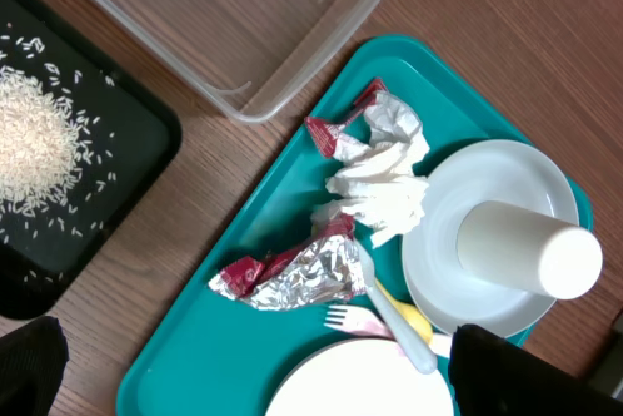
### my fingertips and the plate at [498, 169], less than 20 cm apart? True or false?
false

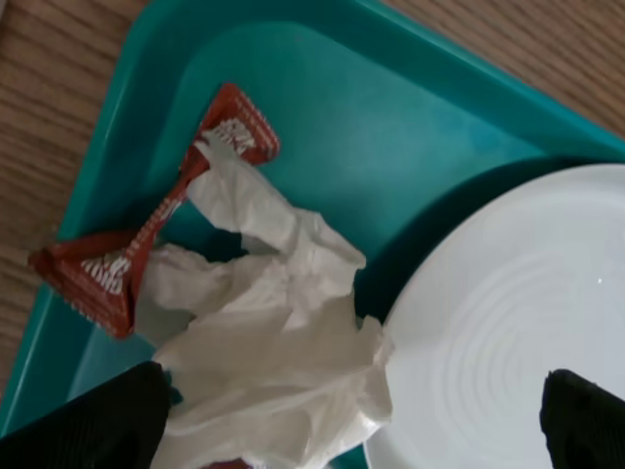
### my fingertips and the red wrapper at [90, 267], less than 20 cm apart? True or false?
true

